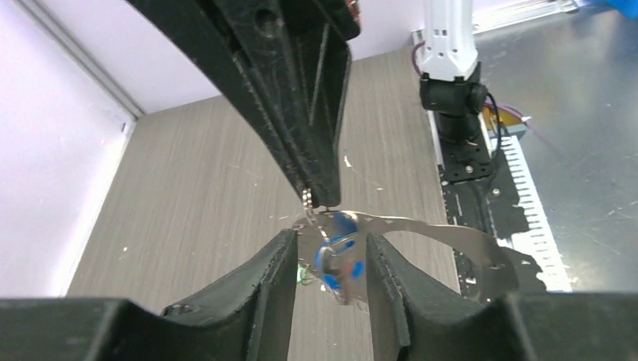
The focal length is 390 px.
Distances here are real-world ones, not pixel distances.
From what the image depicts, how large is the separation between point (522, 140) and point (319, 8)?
1.774ft

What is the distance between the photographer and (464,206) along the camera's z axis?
558 mm

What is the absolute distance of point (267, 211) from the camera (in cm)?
68.3

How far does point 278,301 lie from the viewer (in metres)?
0.099

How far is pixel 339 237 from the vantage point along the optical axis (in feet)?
0.587

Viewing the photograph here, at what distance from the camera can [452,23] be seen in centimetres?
46.1

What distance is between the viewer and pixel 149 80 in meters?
0.952

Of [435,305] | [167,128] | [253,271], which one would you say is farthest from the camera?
[167,128]

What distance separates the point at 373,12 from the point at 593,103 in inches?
17.15

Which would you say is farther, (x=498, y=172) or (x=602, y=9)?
(x=602, y=9)

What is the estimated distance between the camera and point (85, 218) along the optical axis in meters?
0.830

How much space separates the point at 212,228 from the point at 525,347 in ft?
2.331

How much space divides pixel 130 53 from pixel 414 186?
71.2 centimetres

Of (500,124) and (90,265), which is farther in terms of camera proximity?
(90,265)

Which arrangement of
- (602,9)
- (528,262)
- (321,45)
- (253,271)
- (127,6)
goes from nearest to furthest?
(253,271) → (321,45) → (528,262) → (602,9) → (127,6)

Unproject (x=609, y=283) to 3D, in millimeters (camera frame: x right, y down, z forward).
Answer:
(347, 123, 435)

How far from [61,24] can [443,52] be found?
31.79 inches

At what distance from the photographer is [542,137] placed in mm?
582

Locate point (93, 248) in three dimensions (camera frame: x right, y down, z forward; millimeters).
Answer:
(-448, 136, 778)

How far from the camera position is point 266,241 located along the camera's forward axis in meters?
0.646

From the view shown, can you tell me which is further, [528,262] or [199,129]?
[199,129]

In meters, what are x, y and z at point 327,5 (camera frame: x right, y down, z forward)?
(0.004, -0.073, 0.163)

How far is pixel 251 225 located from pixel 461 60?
0.425 meters
